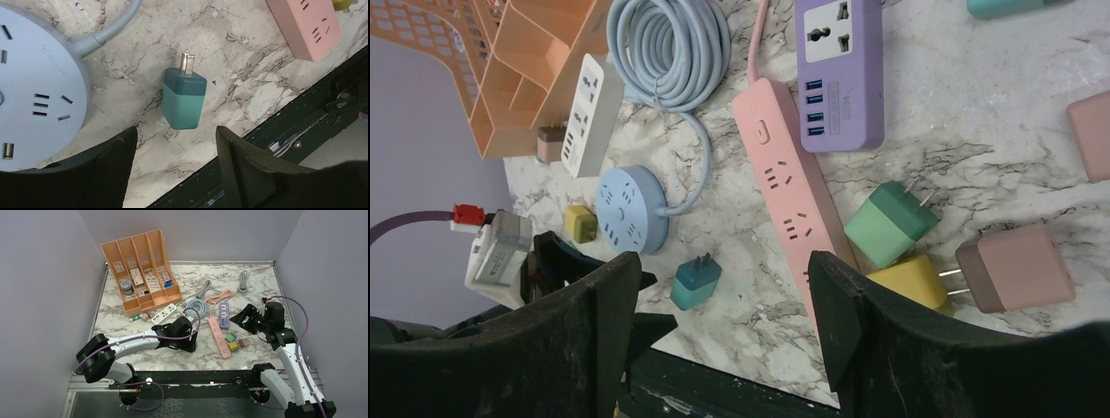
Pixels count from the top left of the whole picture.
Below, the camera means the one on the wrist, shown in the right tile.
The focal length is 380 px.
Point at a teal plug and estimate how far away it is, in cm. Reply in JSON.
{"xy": [694, 281], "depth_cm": 36.6}
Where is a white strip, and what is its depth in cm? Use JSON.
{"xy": [591, 112], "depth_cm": 44.5}
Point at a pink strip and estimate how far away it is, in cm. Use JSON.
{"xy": [789, 201], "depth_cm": 28.9}
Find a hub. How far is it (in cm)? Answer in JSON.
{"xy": [630, 207], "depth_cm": 42.7}
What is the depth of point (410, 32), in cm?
55.6
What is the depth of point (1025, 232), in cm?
20.1
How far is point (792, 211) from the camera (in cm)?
28.9
